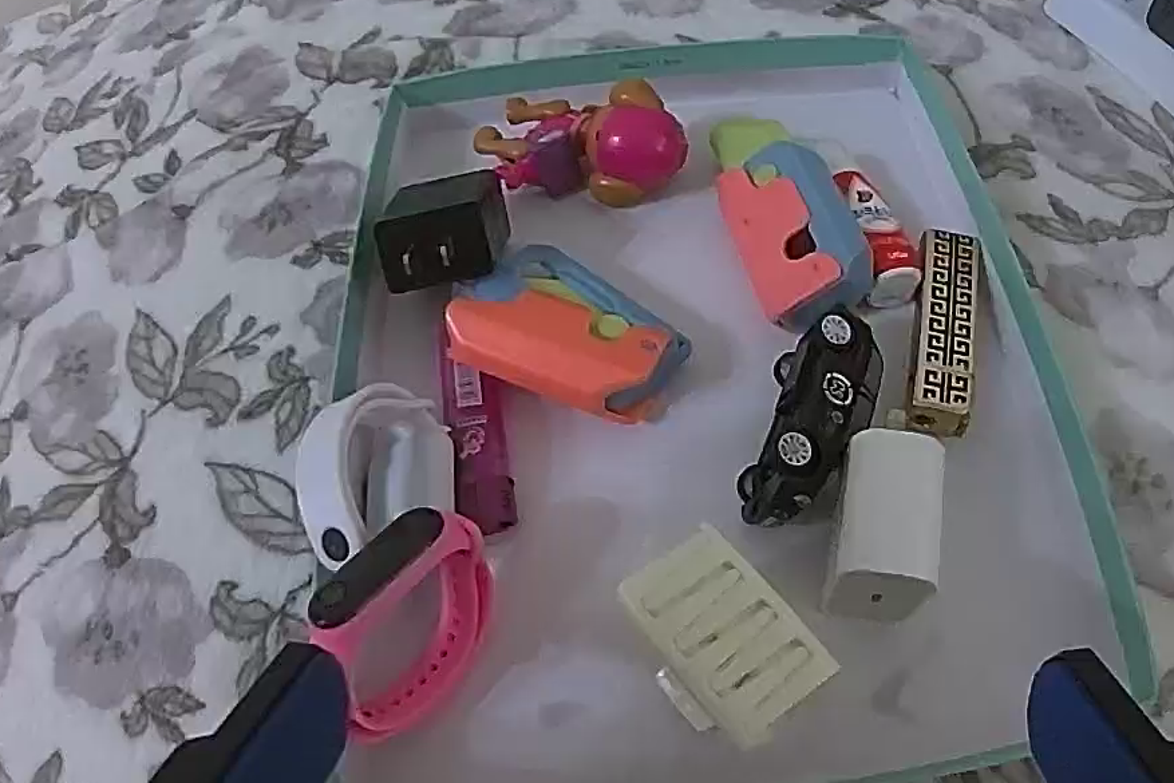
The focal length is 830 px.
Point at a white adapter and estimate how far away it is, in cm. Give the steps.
Location: (889, 522)
Edges: (838, 517), (941, 535)
Size in the image = √((941 − 838)² + (535 − 517)²) = 105 px
True size ≈ 2.8 cm
Distance = focal length × true size ÷ size in the image = 830 × 2.8 ÷ 105 = 22.1 cm
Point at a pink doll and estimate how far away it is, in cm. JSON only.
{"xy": [628, 150], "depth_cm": 29.6}
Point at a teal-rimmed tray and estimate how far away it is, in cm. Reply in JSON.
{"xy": [1054, 403], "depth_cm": 24.6}
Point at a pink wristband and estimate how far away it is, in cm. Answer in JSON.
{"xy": [421, 629], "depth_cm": 23.5}
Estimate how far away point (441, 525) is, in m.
0.207
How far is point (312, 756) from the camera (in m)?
0.094
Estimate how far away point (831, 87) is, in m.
0.350
